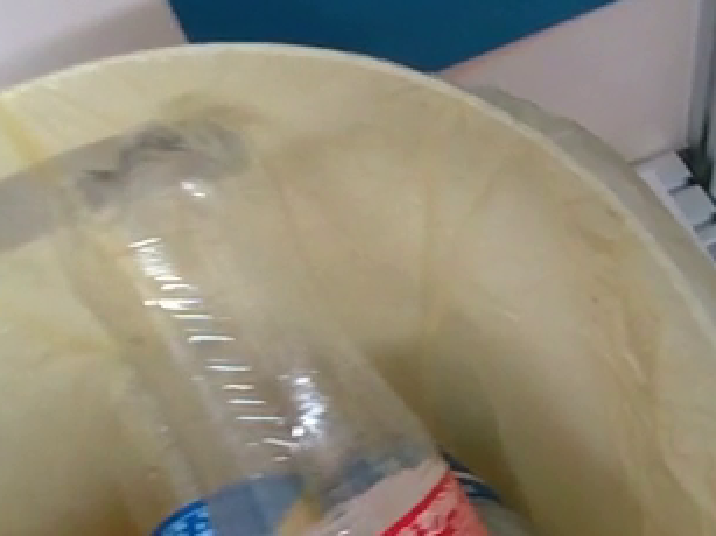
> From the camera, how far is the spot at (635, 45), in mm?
~479 millimeters
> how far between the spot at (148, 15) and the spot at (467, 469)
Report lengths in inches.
~8.7 inches
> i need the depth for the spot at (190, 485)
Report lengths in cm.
~30.4 centimeters
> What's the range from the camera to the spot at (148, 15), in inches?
~14.7 inches
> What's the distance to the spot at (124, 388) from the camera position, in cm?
~35.0 centimeters
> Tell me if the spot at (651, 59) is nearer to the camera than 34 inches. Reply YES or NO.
YES
